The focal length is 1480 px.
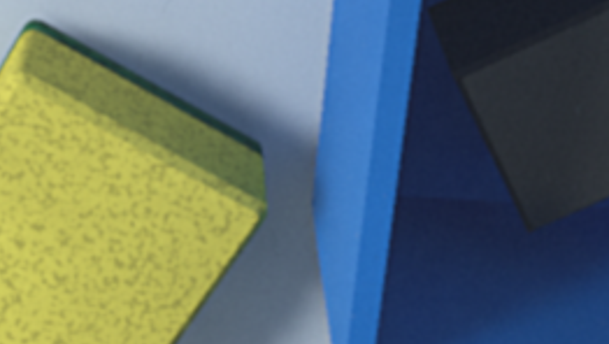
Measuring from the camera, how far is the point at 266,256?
348 millimetres

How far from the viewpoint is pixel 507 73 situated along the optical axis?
11.24 inches

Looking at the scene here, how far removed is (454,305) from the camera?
0.977ft

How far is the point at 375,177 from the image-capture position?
25.0cm

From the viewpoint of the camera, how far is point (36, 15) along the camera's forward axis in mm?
319

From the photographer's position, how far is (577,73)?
0.286 m

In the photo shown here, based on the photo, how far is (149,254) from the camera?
1.013 ft
